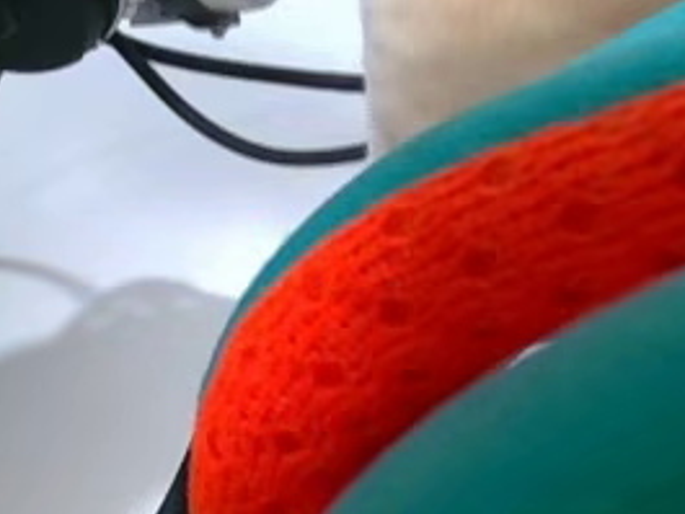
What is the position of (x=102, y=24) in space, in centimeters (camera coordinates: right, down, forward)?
(-6.1, -5.9, 25.5)

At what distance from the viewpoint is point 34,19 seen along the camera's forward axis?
0.251 m

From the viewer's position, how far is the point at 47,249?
39.4cm

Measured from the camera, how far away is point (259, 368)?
0.197ft

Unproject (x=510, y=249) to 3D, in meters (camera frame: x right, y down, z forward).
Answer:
(0.009, 0.000, 0.058)

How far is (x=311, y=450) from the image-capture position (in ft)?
0.195

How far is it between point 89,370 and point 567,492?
316mm

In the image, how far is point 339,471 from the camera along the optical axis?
0.196 feet

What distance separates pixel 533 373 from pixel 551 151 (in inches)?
0.48

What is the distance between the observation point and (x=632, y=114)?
57mm

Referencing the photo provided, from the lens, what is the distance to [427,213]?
59 mm

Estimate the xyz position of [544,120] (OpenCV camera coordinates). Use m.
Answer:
(0.011, -0.008, 0.059)

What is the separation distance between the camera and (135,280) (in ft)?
1.267

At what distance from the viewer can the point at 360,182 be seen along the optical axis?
0.063 meters
